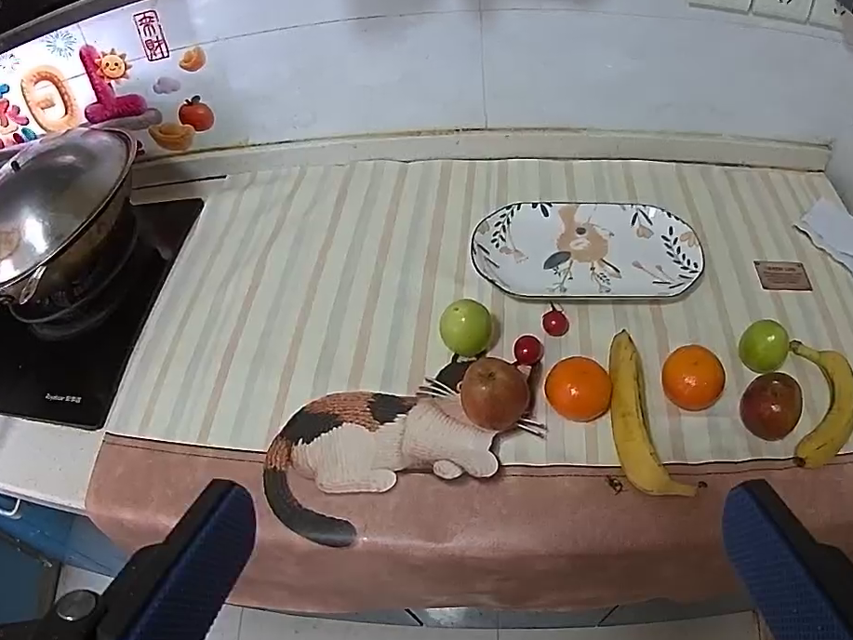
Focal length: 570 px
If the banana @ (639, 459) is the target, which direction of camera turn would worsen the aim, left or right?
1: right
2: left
2
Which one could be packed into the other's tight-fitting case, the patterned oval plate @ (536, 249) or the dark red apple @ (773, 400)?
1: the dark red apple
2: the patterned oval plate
1
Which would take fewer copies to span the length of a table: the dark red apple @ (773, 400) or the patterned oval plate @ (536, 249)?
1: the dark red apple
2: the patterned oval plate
2
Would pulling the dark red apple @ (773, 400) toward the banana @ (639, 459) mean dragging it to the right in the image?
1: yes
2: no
2
